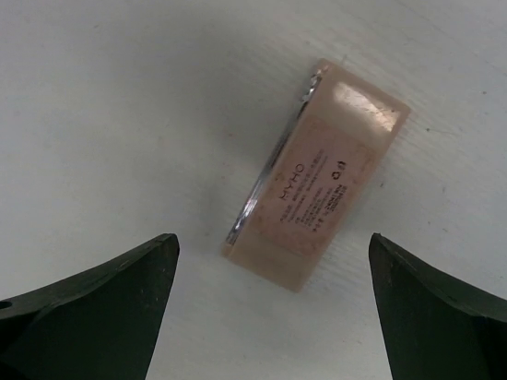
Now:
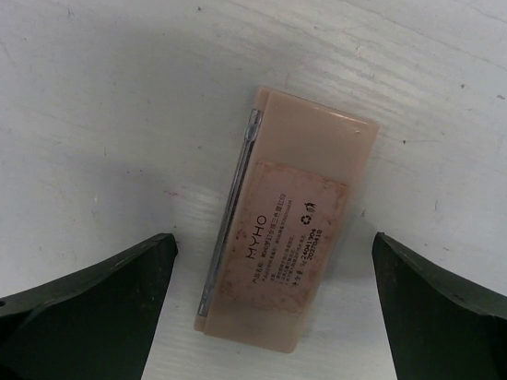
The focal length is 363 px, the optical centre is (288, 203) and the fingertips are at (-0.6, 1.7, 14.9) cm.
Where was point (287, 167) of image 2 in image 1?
[330, 127]
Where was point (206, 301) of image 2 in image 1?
[236, 231]
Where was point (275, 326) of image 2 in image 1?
[289, 264]
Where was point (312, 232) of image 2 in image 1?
[339, 187]
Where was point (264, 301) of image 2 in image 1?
[285, 240]
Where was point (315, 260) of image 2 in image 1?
[336, 212]
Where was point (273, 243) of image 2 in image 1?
[304, 190]
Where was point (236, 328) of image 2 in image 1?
[256, 260]
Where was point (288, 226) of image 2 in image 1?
[320, 178]
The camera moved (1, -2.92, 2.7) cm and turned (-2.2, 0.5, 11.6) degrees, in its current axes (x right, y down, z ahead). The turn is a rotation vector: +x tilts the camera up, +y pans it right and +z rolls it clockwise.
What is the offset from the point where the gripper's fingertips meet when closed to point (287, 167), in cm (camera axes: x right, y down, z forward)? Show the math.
In image 1: (330, 127)
Lens distortion: small
Corrected for the turn = (330, 127) rotated by (2.2, -0.5, -11.6) degrees = (310, 106)
Disparity in y = 106 − 167 = -61 px
Pixels from centre = 106 − 203 = -97 px
Depth = (focal length × move down − pixels from centre × move ahead) / disparity = (363 × (-2.92) − (-97) × 2.7) / (-61) = (-1059.96 − (-261.9)) / (-61) = -798.06 / (-61) = 13.1 cm
Right of the camera = (x − centre x) × depth / focal length = (287 − 288) × 13.1 / 363 = 0.0 cm
Down from the camera = (y − centre y) × depth / focal length = (167 − 203) × 13.1 / 363 = -1.3 cm
From the fingertips = (right, down, depth) − fingertips = (0.0, -1.3, 13.1) − (-0.6, 1.7, 14.9) = (0.6, -3.0, -1.8) cm
If I closed now, would that point be between the fingertips? no
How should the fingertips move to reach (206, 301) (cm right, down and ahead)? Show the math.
In image 1: (236, 231)
Lens distortion: small
Corrected for the turn = (236, 231) rotated by (2.2, -0.5, -11.6) degrees = (238, 227)
Disparity in y = 227 − 301 = -74 px
Pixels from centre = 227 − 203 = 24 px
Depth = (focal length × move down − pixels from centre × move ahead) / disparity = (363 × (-2.92) − 24 × 2.7) / (-74) = (-1059.96 − 64.8) / (-74) = -1124.76 / (-74) = 15.2 cm
Right of the camera = (x − centre x) × depth / focal length = (206 − 288) × 15.2 / 363 = -3.4 cm
Down from the camera = (y − centre y) × depth / focal length = (301 − 203) × 15.2 / 363 = 4.1 cm
From the fingertips = (right, down, depth) − fingertips = (-3.4, 4.1, 15.2) − (-0.6, 1.7, 14.9) = (-2.8, 2.4, 0.3) cm
If I closed now, would that point be between the fingertips? maybe
